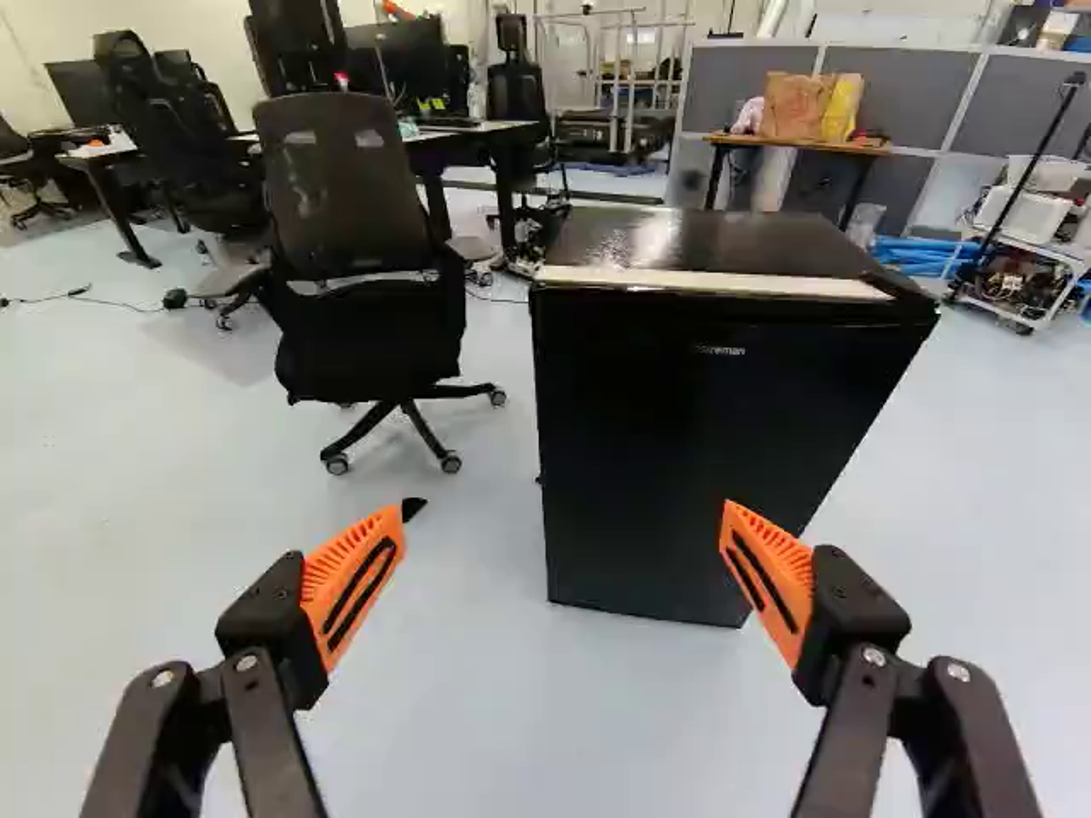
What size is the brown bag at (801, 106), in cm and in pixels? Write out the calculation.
Physical size: about 32.2 cm
Edges: (765, 103), (826, 109)
Apparent size = sqrt((826 - 765)^2 + (109 - 103)^2) = 61 px
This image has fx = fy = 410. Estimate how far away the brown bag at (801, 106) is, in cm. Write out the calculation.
Depth = focal length * physical size / apparent size = 410 * 32.2 / 61 = 216.4 cm
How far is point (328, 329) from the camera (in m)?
1.048
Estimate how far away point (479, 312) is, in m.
2.181
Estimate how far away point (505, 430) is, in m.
1.461
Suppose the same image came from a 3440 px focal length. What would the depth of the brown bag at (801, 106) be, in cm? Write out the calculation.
Depth = focal length * physical size / apparent size = 3440 * 32.2 / 61 = 1815.9 cm
